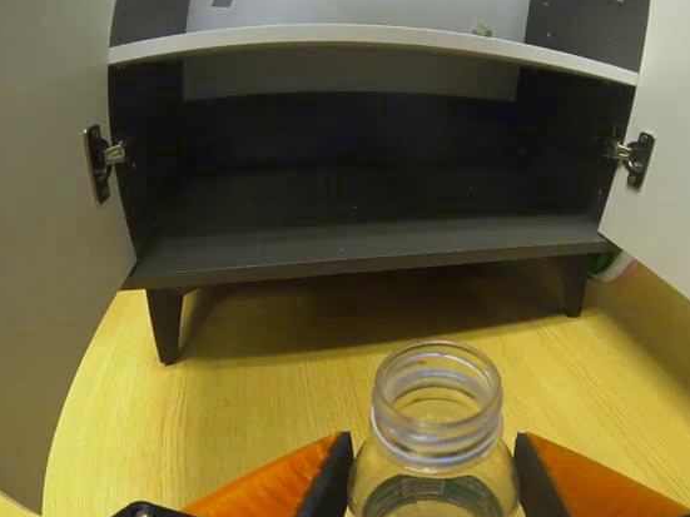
The z-distance from the camera to pixel (412, 334) is 38.2 centimeters.
Along the camera's viewing axis, the tabletop @ (237, 403) is 31.5 centimeters out.
As far as I can tell, pixel (380, 247) is 31.5 centimeters from the camera.
When the cabinet @ (373, 129) and pixel (606, 453) are compared by distance to the camera, the closer is pixel (606, 453).
The camera sees pixel (187, 21) at a depth of 41.1 centimeters.
distance from pixel (226, 288) to the tabletop @ (237, 403) is roughly 18.4 centimeters
The distance from pixel (187, 21) to pixel (304, 122) is 24.1 centimeters.
